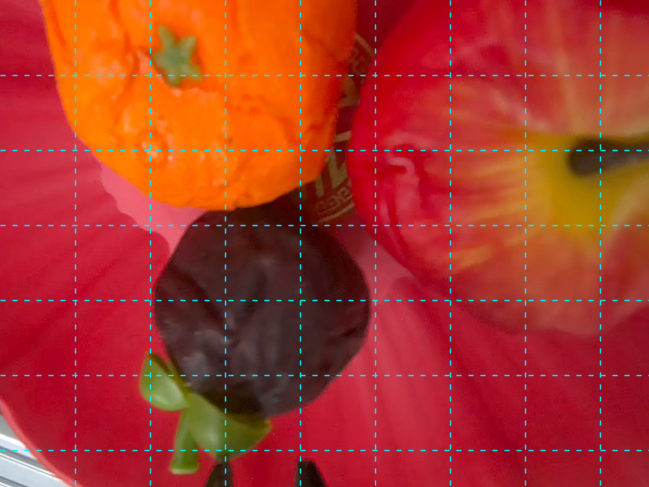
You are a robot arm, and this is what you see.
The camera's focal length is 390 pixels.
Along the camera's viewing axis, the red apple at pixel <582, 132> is 6.4 cm out.
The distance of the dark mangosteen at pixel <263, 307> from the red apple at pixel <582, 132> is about 6.4 cm.
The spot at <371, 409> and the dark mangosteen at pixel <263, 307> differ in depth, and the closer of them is the dark mangosteen at pixel <263, 307>.
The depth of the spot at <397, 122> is 7.0 cm.
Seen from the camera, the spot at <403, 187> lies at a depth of 7.0 cm.
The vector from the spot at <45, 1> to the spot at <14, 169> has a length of 6.6 cm.
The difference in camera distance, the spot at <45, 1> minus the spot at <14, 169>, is -4.3 cm.
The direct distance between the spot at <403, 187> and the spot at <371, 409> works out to 10.5 cm.
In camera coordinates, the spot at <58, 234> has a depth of 12.3 cm.
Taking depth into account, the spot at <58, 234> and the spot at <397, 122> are 11.7 cm apart.
